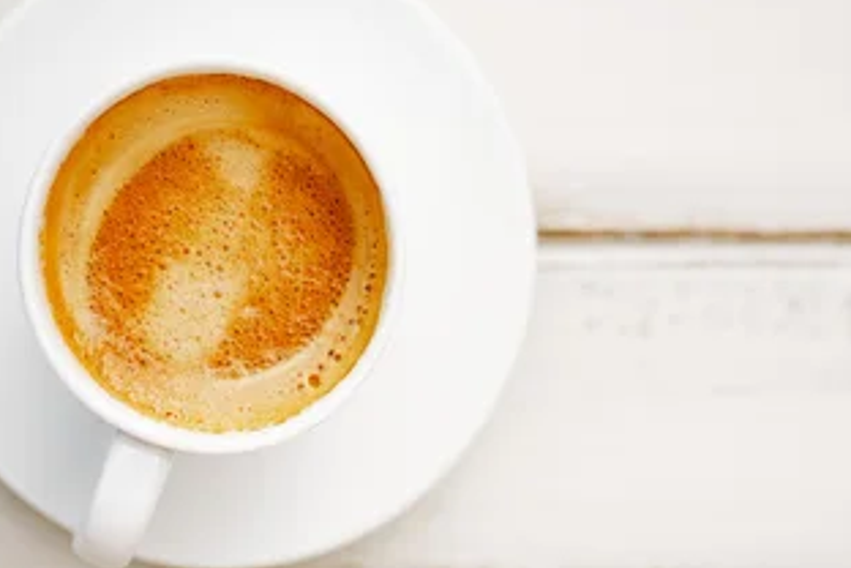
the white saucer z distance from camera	40.6 centimeters
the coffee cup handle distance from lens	36.4 centimeters
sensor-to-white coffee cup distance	36.8 centimeters
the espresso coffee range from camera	40.6 centimeters
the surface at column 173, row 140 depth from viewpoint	40.7 centimeters
